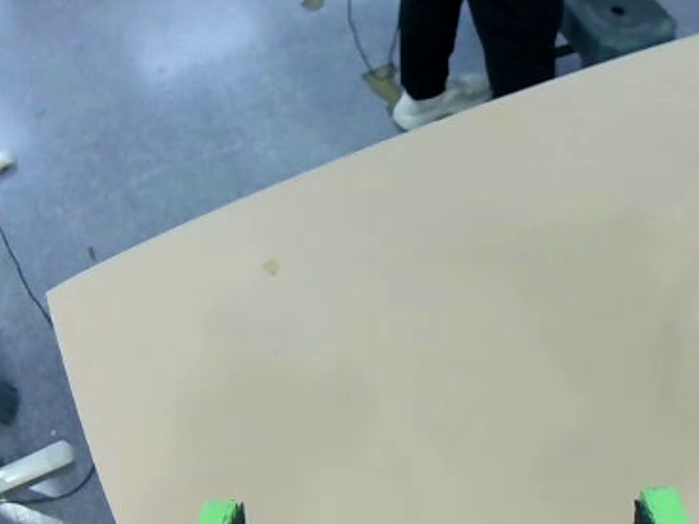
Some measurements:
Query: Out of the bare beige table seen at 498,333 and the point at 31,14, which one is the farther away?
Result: The point at 31,14.
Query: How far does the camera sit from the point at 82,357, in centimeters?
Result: 73.2 cm.
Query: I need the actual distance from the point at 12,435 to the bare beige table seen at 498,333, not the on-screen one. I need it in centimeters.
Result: approx 143.1 cm
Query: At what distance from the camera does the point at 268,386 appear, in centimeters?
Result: Estimated at 70.3 cm.
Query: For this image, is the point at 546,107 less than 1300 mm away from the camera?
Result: Yes
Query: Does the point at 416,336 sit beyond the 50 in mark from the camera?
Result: No
